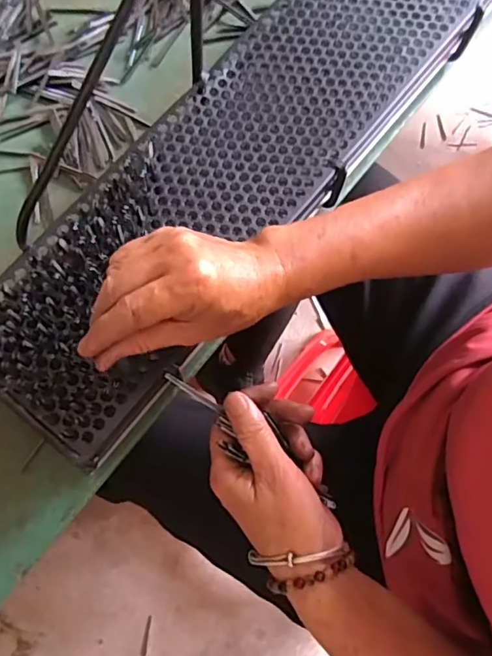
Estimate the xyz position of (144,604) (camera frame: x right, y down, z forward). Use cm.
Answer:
(-19.2, 51.7, 93.3)

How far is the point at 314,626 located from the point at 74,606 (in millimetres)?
804

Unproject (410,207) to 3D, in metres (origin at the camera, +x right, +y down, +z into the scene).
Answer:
(0.103, -0.076, 0.336)

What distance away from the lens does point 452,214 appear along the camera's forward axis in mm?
333

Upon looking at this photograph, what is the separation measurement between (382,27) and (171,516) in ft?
1.65

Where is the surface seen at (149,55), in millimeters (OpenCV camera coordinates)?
(-100, -274, 526)

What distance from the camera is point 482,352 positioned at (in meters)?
0.40

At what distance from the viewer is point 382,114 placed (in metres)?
0.45

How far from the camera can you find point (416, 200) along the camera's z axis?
0.34 metres

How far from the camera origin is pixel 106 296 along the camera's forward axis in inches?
11.38

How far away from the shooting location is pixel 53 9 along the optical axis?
0.53 m

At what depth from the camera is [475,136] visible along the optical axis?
1285 millimetres

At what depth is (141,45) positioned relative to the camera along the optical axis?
527 mm

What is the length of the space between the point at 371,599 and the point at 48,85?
20.51 inches

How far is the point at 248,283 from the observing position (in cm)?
30.5
